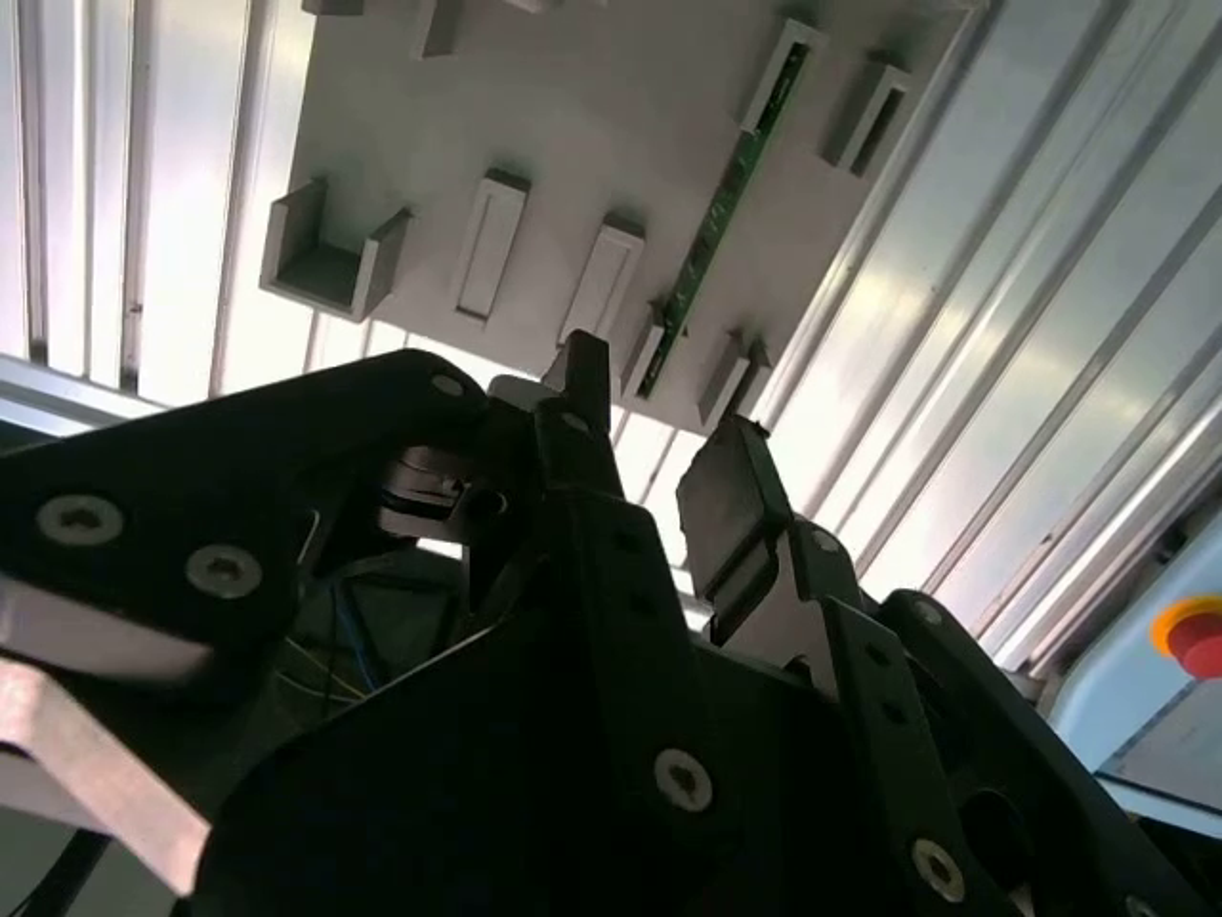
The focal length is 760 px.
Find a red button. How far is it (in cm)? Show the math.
Location: (1194, 640)
Opposite edges: (1194, 616), (1194, 675)
Size in pixels = 675 - 616 = 59 px
Physical size ≈ 2.6 cm
Distance = focal length · physical size / size in pixels = 760 · 2.6 / 59 = 33.5 cm
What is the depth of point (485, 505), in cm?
11.4
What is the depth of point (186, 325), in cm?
32.7
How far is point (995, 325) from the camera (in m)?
0.314
